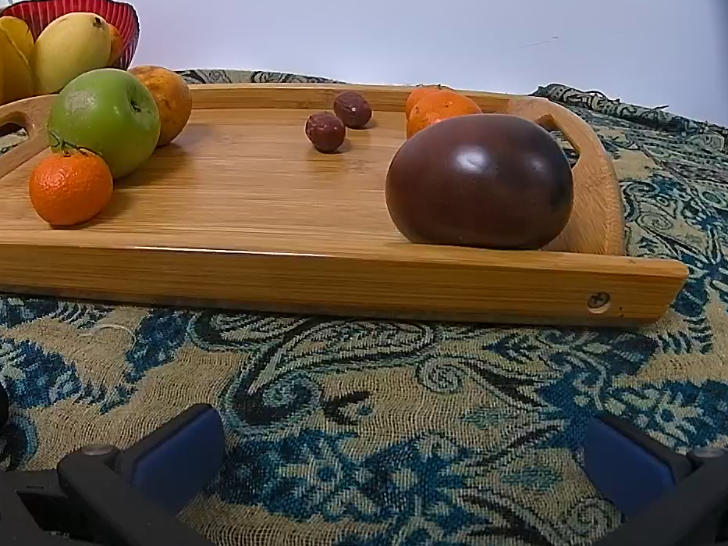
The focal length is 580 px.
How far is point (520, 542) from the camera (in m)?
0.129
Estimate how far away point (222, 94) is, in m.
0.396
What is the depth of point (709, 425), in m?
0.161
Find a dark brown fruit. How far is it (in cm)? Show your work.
Position in the image: (475, 179)
Endpoints: (387, 175), (572, 185)
Span in pixels = √((572 − 387)² + (185 − 175)²) = 185 px
Real span ≈ 6.3 cm
Distance = focal length × real span ÷ span in pixels = 580 × 6.3 ÷ 185 = 19.8 cm
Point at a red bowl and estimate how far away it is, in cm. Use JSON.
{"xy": [37, 13], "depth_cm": 52.8}
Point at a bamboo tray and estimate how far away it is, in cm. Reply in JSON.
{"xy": [232, 217], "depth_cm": 24.5}
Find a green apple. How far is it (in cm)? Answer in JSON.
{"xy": [102, 112], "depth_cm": 24.0}
